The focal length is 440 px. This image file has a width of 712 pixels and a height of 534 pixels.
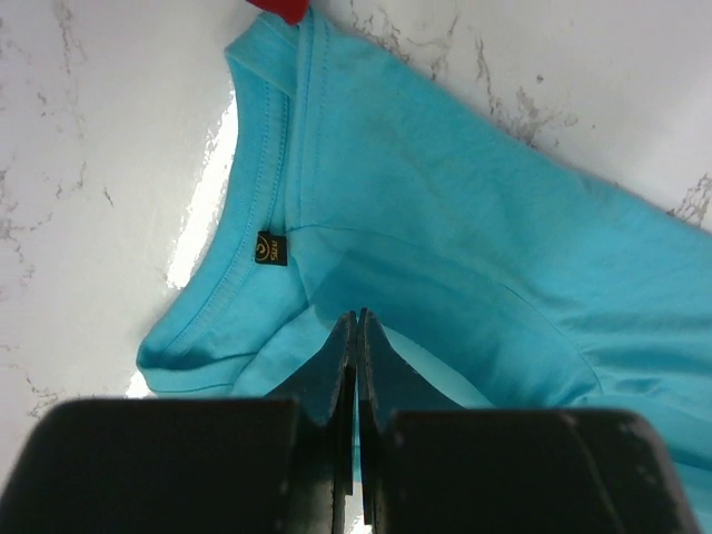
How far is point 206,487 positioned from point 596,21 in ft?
0.739

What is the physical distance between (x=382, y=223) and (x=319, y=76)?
71 mm

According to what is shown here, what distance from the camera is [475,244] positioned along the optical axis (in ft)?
0.722

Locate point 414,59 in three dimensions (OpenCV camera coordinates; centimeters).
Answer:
(2.2, -9.0, 18.5)

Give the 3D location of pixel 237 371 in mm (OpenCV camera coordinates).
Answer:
(-70, 57, 244)

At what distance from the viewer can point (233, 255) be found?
0.214m

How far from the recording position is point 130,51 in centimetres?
17.6

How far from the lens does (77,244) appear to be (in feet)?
0.685

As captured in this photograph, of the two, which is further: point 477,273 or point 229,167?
point 477,273

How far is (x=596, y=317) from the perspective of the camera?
248 millimetres

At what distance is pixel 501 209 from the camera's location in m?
0.213

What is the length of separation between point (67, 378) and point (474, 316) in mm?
230

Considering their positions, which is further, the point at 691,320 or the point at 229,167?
the point at 691,320

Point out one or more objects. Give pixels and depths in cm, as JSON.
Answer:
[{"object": "neckline", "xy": [267, 167], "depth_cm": 19.6}]

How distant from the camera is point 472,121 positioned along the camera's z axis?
7.63 inches

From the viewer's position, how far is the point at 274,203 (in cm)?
20.3

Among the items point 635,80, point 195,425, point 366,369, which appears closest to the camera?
point 195,425

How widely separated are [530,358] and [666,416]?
0.388 ft
